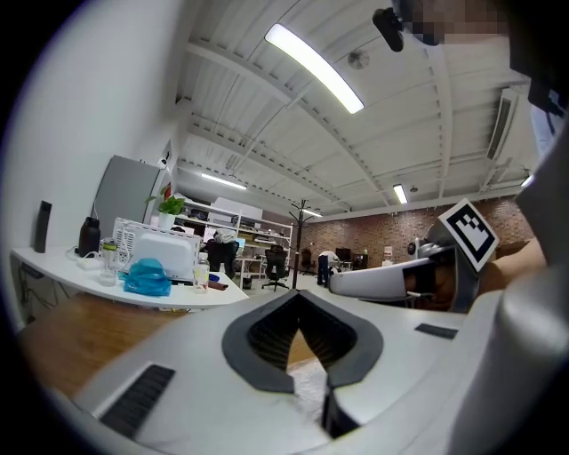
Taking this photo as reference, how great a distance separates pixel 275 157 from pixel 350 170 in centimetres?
163.1

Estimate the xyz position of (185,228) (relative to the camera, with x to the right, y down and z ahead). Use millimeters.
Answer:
(-2219, 141, 2304)

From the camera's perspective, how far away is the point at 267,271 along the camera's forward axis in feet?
8.902

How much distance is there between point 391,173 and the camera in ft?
7.917

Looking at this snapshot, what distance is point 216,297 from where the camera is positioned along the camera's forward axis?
0.484 meters

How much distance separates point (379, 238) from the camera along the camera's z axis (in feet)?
12.016

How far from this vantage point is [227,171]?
10.231 feet

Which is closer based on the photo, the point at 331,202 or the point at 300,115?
the point at 300,115

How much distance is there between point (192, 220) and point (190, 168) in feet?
4.436

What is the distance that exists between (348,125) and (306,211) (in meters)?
3.051

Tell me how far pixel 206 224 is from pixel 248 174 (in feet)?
5.314

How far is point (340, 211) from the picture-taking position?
467.3cm

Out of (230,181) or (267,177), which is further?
(267,177)

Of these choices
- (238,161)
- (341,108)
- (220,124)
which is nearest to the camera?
(341,108)

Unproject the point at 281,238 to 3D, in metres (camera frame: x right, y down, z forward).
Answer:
(-0.383, 0.532, 4.216)

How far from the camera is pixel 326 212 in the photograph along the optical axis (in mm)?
4827

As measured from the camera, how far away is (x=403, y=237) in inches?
124.38

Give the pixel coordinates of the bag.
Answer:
(307, 384)
